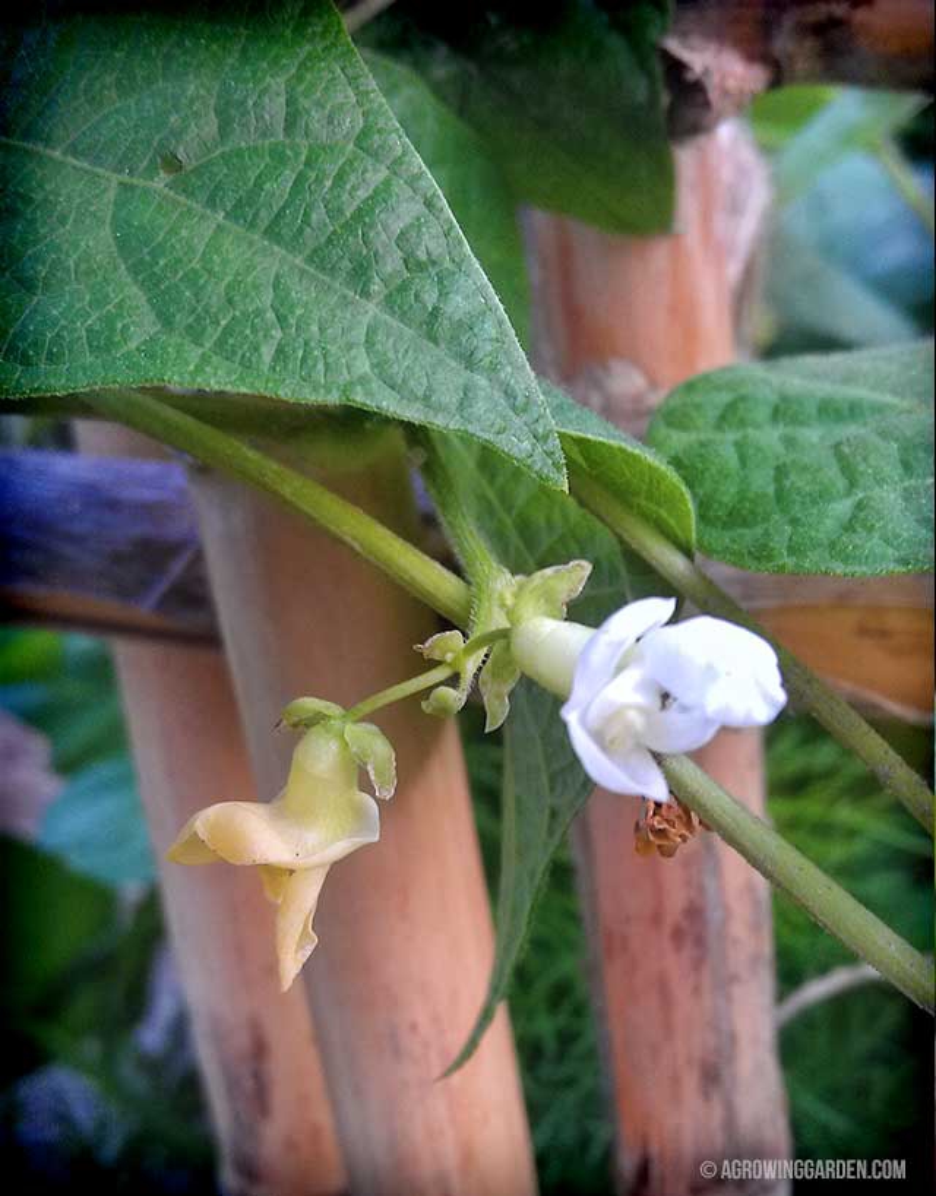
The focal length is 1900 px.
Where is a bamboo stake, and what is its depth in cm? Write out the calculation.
Position in the image: (698, 895)
Edges: (683, 149), (698, 1187)
Span in the image = √((698 - 683)² + (1187 - 149)²) = 1038 px
Real span ≈ 12.5 cm
Distance from the camera = focal length · real span / span in the image = 1900 · 12.5 / 1038 = 22.9 cm
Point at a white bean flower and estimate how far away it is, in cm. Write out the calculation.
Position in the image: (650, 686)
Edges: (527, 671), (781, 686)
Span in the image = √((781 - 527)² + (686 - 671)²) = 254 px
Real span ≈ 1.8 cm
Distance from the camera = focal length · real span / span in the image = 1900 · 1.8 / 254 = 13.5 cm
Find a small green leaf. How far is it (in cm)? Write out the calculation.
Position in the image: (527, 829)
Edges: (459, 1066), (553, 698)
Span in the image = √((553 - 459)² + (1066 - 698)²) = 380 px
Real span ≈ 3.5 cm
Distance from the camera = focal length · real span / span in the image = 1900 · 3.5 / 380 = 17.5 cm
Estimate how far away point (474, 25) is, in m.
0.194
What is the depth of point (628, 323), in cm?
23.0
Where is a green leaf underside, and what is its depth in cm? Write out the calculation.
Position in the image: (533, 712)
Edges: (454, 1068), (537, 484)
Span in the image = √((537 - 454)² + (1068 - 484)²) = 590 px
Real span ≈ 5.5 cm
Distance from the camera = focal length · real span / span in the image = 1900 · 5.5 / 590 = 17.7 cm
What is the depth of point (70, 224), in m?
0.148
